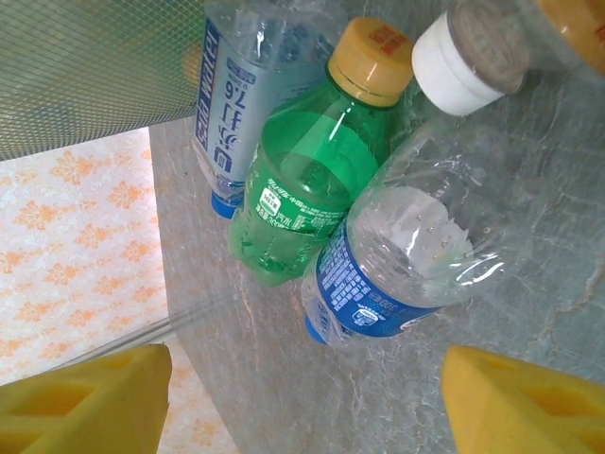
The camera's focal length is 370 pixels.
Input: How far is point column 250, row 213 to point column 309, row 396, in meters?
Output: approx 0.242 m
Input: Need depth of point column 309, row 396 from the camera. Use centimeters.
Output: It's roughly 35.8 cm from the lens.
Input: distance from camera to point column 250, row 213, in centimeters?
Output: 19.2 cm or so.
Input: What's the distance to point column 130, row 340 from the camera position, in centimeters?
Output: That's 86.0 cm.
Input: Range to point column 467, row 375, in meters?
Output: Roughly 0.081 m.
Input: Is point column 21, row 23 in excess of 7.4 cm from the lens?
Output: Yes.
